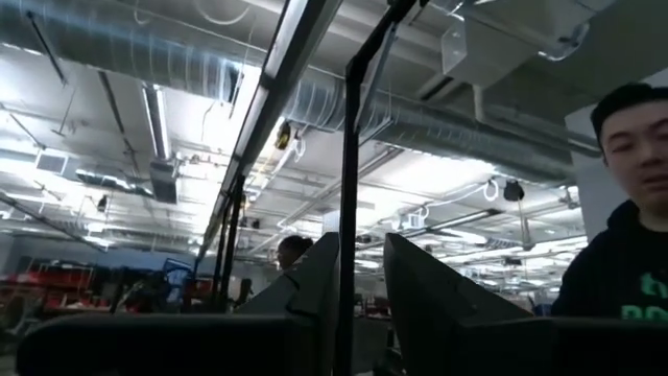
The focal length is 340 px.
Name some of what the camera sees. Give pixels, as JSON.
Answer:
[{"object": "person", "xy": [626, 209]}]

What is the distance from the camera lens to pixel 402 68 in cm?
272.3

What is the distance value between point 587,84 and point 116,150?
5.005m

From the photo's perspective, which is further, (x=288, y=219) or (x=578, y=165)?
(x=288, y=219)

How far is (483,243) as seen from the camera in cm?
524.0

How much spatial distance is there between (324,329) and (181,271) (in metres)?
3.837

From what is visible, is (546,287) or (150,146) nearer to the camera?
(150,146)

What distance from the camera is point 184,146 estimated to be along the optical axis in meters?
3.796

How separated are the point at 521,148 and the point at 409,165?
1225 millimetres

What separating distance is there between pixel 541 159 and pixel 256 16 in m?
3.053

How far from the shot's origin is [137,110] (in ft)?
10.825

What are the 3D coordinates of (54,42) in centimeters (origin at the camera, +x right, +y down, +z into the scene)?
(-170.8, -90.2, 202.9)

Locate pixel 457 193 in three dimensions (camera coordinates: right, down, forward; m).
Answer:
(1.686, 0.038, 4.688)

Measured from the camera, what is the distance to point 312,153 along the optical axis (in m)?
3.831

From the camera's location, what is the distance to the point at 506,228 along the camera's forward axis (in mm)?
4977

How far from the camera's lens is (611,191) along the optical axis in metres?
3.025

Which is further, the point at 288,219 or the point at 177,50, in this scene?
the point at 288,219

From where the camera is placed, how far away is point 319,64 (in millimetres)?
2666
